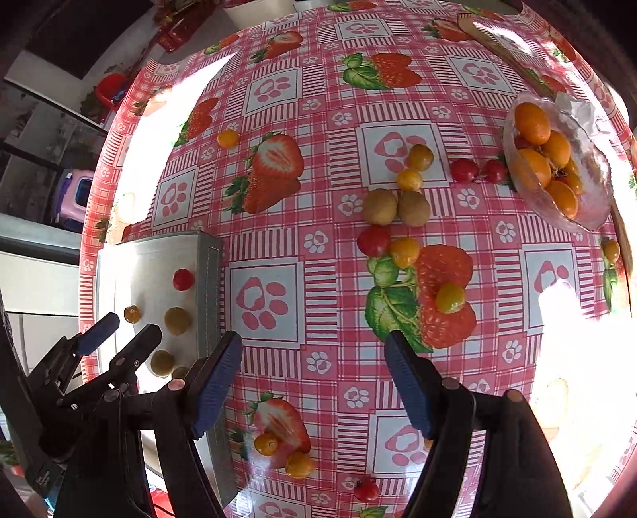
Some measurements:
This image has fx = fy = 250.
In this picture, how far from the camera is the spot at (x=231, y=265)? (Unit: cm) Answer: Looks like 21.4 cm.
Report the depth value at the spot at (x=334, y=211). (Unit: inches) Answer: About 7.5 in from the camera.
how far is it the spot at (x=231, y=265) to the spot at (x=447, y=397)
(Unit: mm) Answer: Close to 196 mm.
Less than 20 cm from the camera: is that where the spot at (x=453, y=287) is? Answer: Yes.
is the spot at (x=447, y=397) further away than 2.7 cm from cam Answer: Yes.
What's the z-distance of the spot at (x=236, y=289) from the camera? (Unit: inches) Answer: 8.2 in or so.
